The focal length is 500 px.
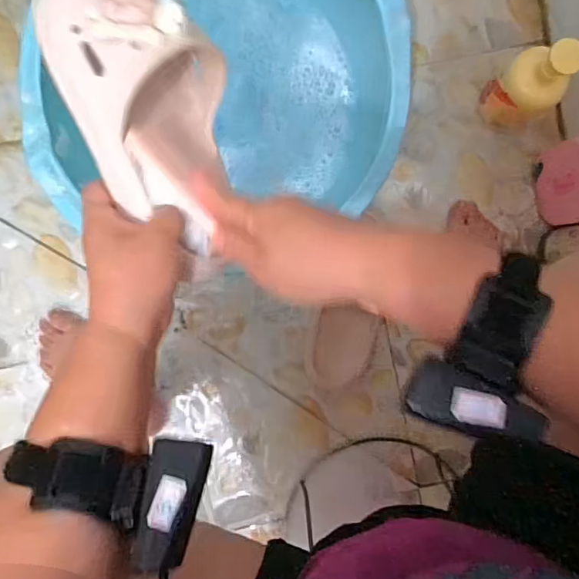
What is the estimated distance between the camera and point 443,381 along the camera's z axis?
0.261m

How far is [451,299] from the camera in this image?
256 mm

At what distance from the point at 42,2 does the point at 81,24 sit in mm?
33

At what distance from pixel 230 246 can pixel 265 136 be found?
0.390 meters

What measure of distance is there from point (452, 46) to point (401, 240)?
22.94 inches

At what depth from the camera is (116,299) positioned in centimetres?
31.4

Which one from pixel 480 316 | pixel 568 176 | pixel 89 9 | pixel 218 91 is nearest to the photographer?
pixel 480 316

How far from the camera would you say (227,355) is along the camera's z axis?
2.408 feet

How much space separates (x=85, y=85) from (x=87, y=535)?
0.900 feet

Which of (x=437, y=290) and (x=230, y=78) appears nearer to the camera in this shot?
(x=437, y=290)

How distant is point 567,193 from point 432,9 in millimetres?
328

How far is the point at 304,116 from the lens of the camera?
0.672 m

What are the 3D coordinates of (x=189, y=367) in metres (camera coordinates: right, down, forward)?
(-0.140, 0.110, 0.731)

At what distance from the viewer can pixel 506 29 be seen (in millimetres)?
705

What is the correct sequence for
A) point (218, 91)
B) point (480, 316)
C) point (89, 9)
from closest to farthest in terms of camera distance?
point (480, 316), point (89, 9), point (218, 91)

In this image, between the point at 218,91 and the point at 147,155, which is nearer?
the point at 147,155

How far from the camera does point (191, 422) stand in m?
0.730

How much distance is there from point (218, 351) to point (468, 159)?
0.454 m

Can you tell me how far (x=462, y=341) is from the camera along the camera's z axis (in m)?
0.260

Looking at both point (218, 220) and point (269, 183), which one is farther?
point (269, 183)

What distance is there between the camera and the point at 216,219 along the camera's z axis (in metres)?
0.339

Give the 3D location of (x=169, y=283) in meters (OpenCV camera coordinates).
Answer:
(-0.077, -0.004, 0.333)

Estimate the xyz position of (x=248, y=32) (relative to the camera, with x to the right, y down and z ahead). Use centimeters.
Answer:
(-5.1, -33.2, 64.7)
